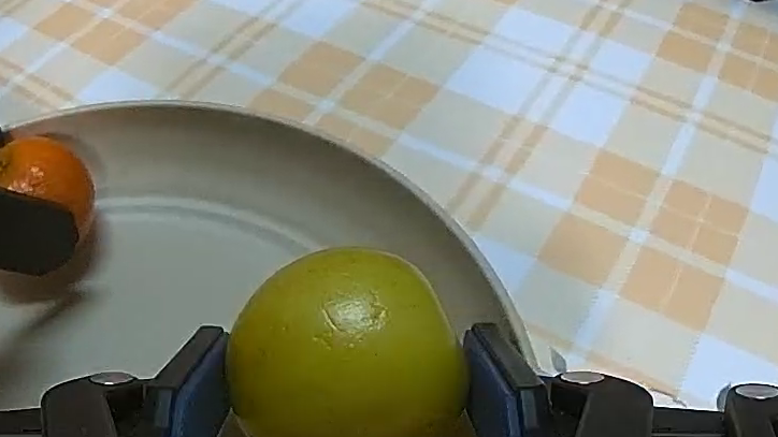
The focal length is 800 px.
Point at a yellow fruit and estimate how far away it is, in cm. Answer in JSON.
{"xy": [345, 369], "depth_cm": 12.2}
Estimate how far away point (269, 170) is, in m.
0.21
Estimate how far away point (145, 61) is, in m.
0.28
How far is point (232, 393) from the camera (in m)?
0.13
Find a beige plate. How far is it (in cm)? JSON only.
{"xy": [209, 195], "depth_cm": 21.3}
